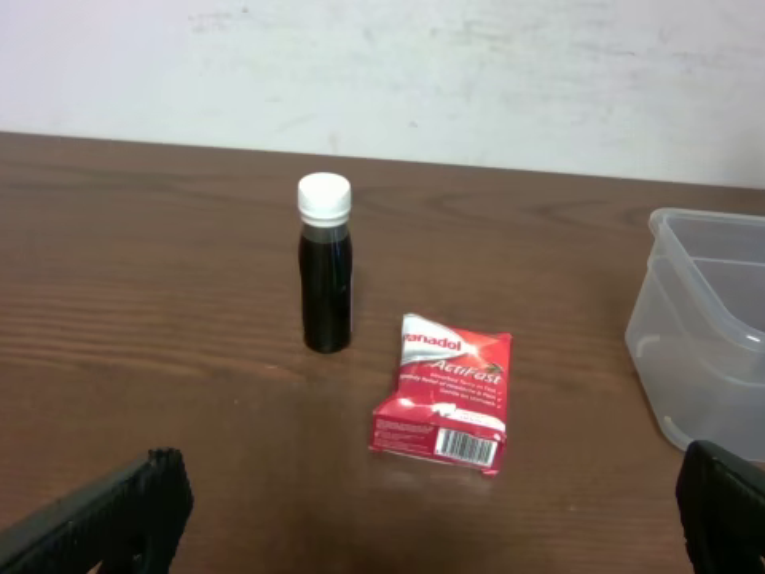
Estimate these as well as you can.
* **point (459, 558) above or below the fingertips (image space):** below
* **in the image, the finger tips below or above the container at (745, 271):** below
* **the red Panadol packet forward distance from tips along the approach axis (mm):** 139
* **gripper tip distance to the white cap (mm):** 215
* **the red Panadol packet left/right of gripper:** right
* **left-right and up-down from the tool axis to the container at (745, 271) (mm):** 211 right and 66 down
